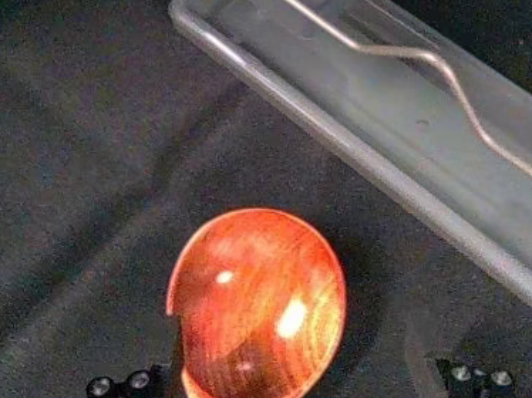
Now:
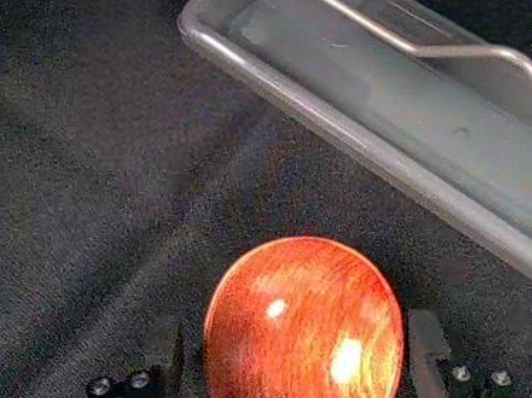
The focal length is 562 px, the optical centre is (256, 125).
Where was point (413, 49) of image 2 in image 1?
[357, 47]
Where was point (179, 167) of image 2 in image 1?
[161, 140]
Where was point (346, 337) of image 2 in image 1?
[296, 300]
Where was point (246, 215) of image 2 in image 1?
[219, 187]
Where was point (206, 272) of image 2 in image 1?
[179, 236]
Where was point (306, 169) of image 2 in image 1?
[276, 150]
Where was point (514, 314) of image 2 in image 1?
[453, 291]
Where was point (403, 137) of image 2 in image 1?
[366, 125]
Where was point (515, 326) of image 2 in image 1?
[453, 301]
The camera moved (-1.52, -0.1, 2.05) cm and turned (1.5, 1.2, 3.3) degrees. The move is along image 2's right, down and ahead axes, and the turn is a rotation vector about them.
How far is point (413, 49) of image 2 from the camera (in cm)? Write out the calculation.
Match in image 1: (357, 47)
Lens distortion: small
Corrected for the turn = (357, 47) rotated by (-1.5, -1.2, -3.3) degrees = (340, 57)
Disparity in x = 340 − 413 = -73 px
Pixels from centre = 340 − 256 = 84 px
Depth = (focal length × move right − pixels from centre × move ahead) ÷ disparity = (562 × (-1.52) − 84 × 2.05) ÷ (-73) = (-854.24 − 172.2) ÷ (-73) = -1026.44 ÷ (-73) = 14.1 cm
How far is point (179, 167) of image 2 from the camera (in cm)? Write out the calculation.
Match in image 1: (161, 140)
Lens distortion: small
Corrected for the turn = (161, 140) rotated by (-1.5, -1.2, -3.3) degrees = (150, 161)
Disparity in x = 150 − 179 = -29 px
Pixels from centre = 150 − 256 = -106 px
Depth = (focal length × move right − pixels from centre × move ahead) ÷ disparity = (562 × (-1.52) − (-106) × 2.05) ÷ (-29) = (-854.24 − (-217.3)) ÷ (-29) = -636.94 ÷ (-29) = 22.0 cm
